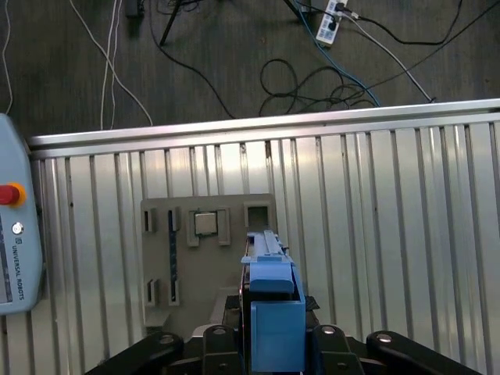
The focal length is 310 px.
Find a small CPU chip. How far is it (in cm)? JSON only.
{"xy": [205, 224], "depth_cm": 47.0}
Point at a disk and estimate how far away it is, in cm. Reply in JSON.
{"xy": [273, 312], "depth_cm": 12.0}
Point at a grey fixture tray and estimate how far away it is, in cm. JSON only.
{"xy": [207, 273], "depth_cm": 47.8}
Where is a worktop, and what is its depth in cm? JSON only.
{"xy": [390, 233], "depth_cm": 49.0}
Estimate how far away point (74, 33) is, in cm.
134.9
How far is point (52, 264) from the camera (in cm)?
48.7
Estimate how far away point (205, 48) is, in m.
1.345
